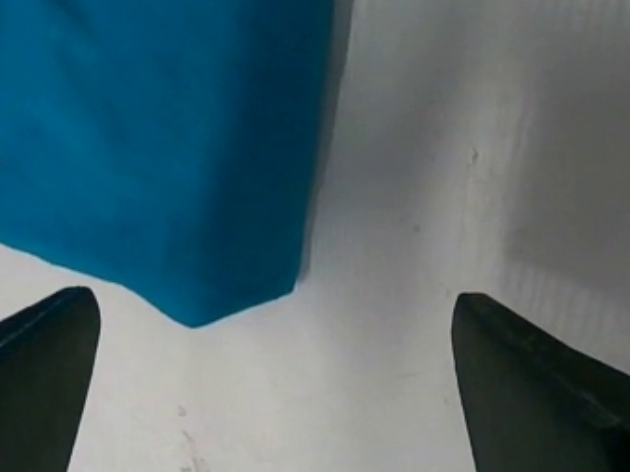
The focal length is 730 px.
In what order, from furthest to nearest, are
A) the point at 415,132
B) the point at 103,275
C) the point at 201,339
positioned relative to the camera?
the point at 201,339
the point at 103,275
the point at 415,132

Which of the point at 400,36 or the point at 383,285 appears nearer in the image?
the point at 400,36

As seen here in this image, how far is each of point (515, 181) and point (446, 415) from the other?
0.218 ft

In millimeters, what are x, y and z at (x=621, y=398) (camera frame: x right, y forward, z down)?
(37, 89, 20)

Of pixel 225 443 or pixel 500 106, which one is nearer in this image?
pixel 500 106

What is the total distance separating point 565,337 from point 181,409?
0.428ft

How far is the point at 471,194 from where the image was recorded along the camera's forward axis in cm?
16.2

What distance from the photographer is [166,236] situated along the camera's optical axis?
0.172 meters

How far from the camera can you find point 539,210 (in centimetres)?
15.6

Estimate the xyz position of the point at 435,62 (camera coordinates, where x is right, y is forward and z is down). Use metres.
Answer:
(0.026, 0.155, -0.037)

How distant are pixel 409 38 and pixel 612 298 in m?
0.070

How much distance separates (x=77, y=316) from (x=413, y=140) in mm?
82

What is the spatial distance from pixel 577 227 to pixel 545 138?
2.0cm

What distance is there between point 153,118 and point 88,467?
0.567 feet

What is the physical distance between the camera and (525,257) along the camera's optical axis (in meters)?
0.162

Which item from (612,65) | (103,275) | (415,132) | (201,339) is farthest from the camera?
(201,339)

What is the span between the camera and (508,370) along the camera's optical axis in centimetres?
11.2

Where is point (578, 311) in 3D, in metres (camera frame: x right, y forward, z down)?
(0.058, 0.160, 0.016)

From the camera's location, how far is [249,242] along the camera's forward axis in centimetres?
17.1

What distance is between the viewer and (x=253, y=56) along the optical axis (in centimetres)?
15.4

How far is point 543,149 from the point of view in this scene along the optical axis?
15.1 cm

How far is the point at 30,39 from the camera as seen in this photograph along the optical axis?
0.576 ft
